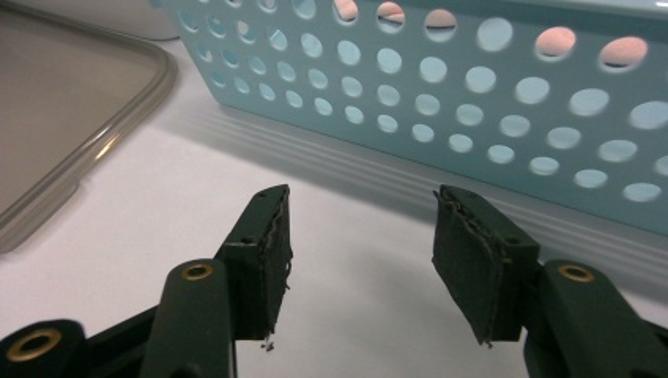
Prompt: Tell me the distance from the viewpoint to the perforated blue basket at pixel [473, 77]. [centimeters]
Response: about 10.6cm

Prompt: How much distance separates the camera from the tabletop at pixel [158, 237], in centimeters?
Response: about 14.7cm

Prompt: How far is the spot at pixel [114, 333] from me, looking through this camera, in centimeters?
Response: about 5.9cm

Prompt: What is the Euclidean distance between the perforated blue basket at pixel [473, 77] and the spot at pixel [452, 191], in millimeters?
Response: about 39mm

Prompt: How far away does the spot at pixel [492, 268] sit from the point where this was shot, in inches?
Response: about 2.8in

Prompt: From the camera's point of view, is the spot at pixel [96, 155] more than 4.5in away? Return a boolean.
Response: true

